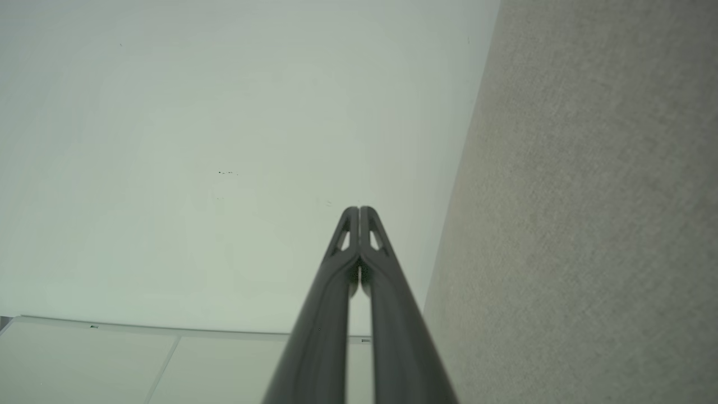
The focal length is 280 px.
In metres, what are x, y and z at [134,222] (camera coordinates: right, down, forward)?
(-0.657, 0.072, 0.793)

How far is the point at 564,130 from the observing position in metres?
0.190

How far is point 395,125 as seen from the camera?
0.591m

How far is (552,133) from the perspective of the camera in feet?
0.660

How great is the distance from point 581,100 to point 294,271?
0.855 metres

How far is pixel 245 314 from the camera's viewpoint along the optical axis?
1.060 meters

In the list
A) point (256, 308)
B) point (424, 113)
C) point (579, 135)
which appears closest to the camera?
point (579, 135)

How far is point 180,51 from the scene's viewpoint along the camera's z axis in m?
0.519

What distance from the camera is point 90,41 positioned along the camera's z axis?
20.01 inches

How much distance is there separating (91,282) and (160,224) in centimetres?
44.2

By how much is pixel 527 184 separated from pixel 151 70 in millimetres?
688

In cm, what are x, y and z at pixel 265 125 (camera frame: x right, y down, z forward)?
(-20.1, -16.1, 60.3)

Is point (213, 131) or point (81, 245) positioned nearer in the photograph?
point (213, 131)

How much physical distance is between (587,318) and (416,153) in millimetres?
492

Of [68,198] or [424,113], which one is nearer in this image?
[424,113]

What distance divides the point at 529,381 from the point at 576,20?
0.279 metres

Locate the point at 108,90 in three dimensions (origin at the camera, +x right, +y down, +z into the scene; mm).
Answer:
(-533, -231, 567)

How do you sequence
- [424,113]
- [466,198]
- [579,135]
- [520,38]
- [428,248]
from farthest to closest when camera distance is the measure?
[428,248] > [424,113] > [466,198] > [520,38] > [579,135]

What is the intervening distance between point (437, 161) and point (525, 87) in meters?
0.401

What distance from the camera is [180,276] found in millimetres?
938

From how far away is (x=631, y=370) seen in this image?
0.140 metres

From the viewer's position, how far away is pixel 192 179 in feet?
2.290

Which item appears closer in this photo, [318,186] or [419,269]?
[318,186]
